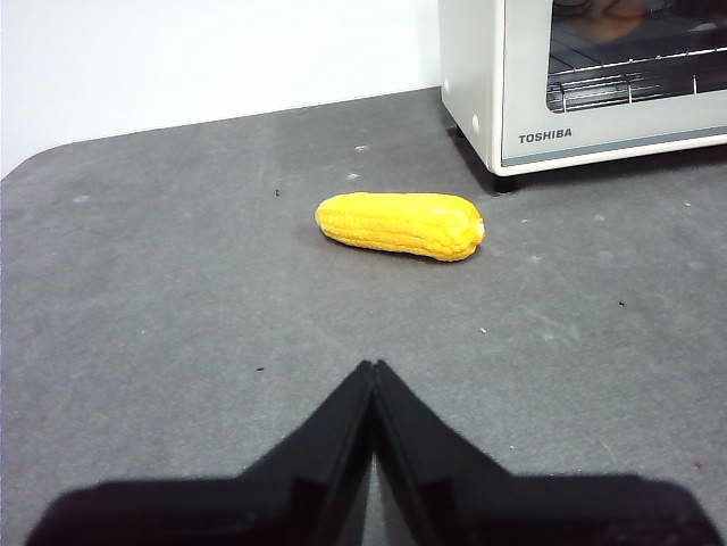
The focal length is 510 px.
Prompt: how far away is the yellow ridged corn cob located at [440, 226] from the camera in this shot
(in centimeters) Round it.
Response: 34 centimeters.

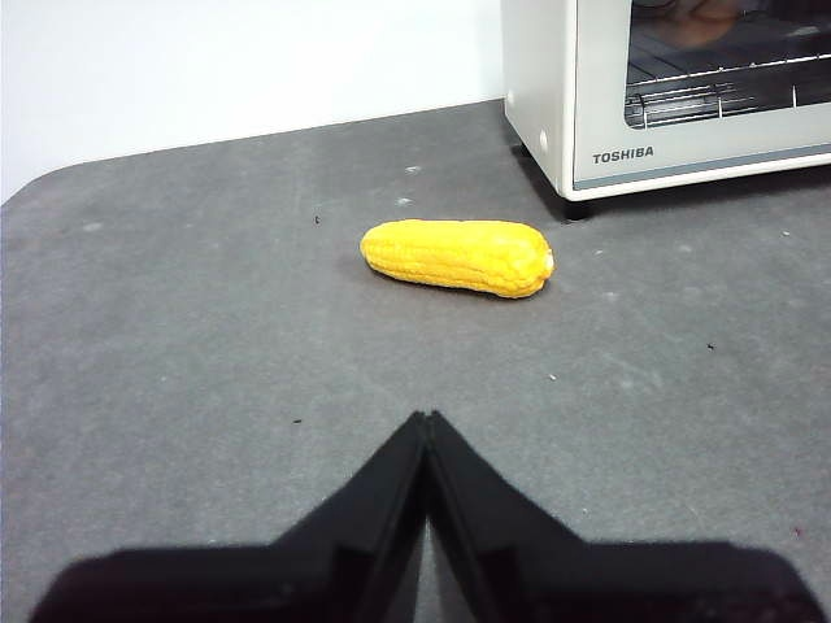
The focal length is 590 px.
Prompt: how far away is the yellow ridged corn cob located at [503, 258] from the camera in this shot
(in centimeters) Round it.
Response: 34 centimeters.

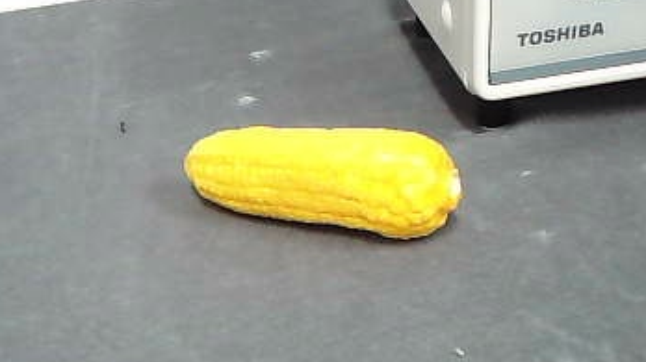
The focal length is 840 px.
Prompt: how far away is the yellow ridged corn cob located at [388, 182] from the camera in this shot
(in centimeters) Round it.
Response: 34 centimeters.

